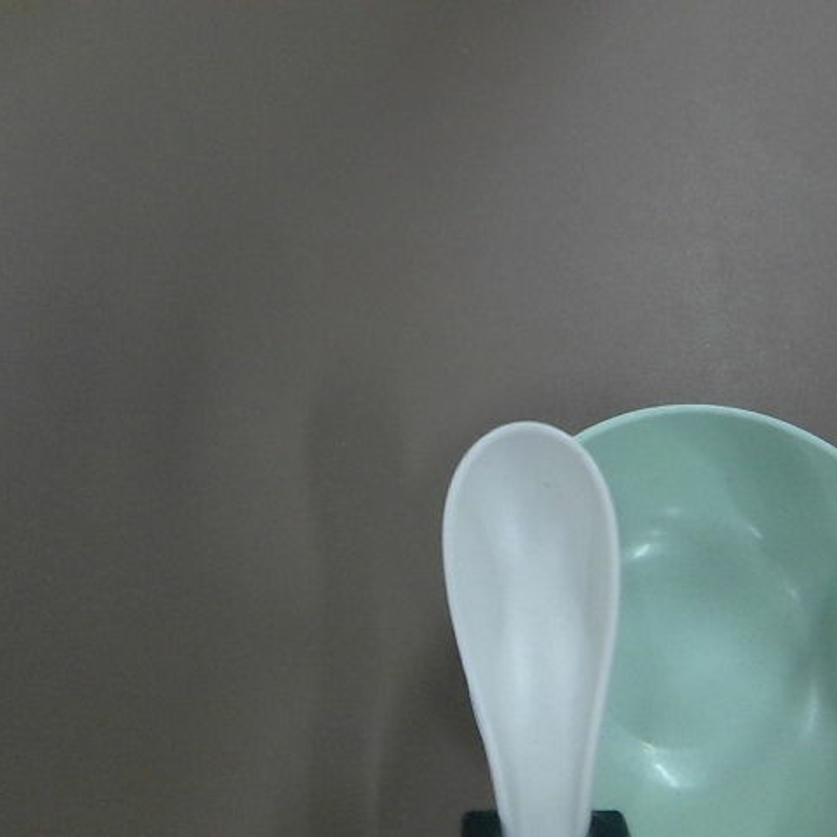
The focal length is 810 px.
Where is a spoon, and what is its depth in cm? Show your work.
Location: (529, 612)
Endpoints: (456, 633), (617, 627)
Apparent span = sqrt((617 - 456)**2 + (633 - 627)**2) = 161 px
True span ~ 3.4 cm
Depth = focal length * true span / apparent span = 810 * 3.4 / 161 = 17.1 cm
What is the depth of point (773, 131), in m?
0.353
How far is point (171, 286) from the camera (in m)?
0.312
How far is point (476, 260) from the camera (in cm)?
32.2
